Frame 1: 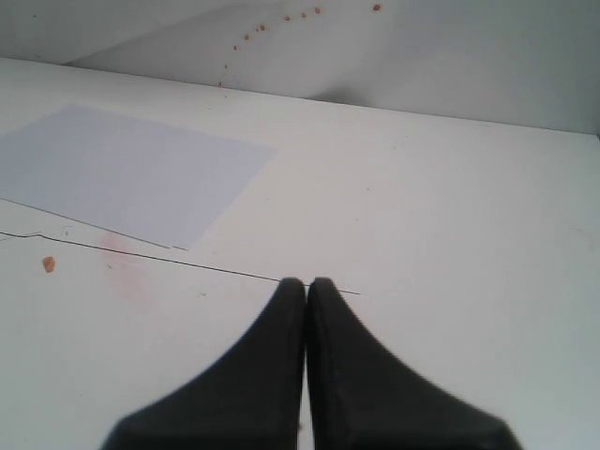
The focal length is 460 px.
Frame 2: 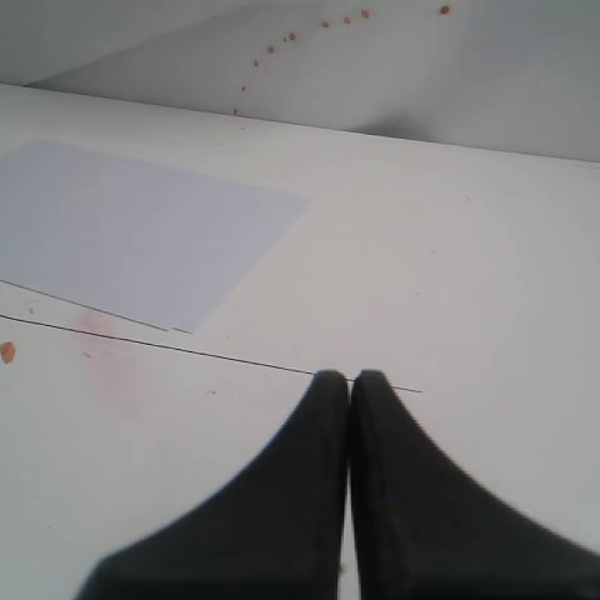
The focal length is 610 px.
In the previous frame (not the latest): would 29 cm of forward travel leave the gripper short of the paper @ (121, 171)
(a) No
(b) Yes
(b)
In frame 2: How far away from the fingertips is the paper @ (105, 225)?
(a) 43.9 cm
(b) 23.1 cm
(a)
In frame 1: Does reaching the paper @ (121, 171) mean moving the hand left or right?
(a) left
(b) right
(a)
